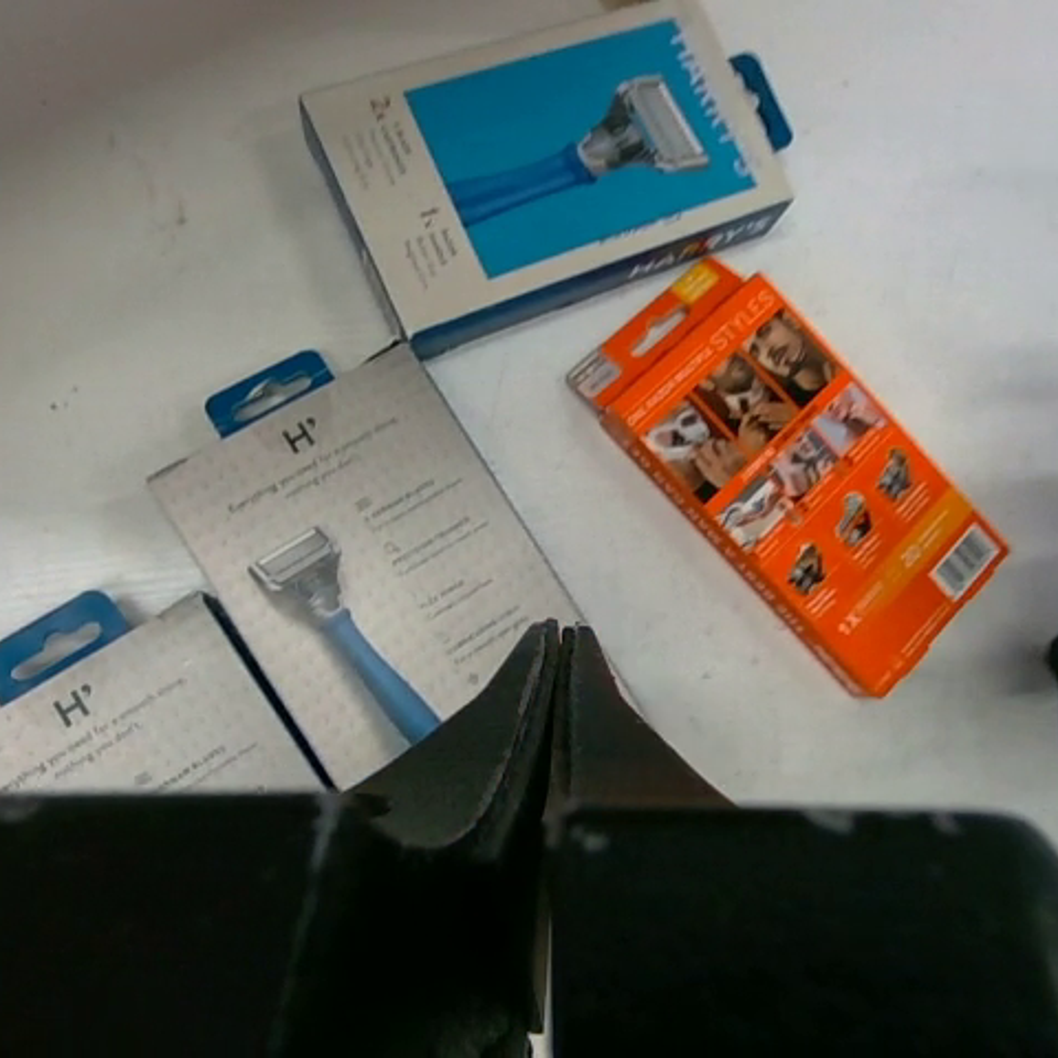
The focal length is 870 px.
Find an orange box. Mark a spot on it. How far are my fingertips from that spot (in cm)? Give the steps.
Where the fingertips would meet: at (568, 639), depth: about 14.9 cm
Orange box: at (721, 391), depth: about 38.0 cm
Ahead = object depth - fingertip depth = 38.0 - 14.9 = 23.1 cm
Right of the fingertips: about 6.0 cm
Down from the fingertips: about -8.2 cm
Distance = sqrt(ahead^2 + right^2 + down^2) = sqrt(23.1^2 + 6.0^2 + (-8.2)^2) = 25.2 cm
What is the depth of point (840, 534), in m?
0.38
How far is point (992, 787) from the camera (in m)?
0.40
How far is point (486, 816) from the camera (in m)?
0.07
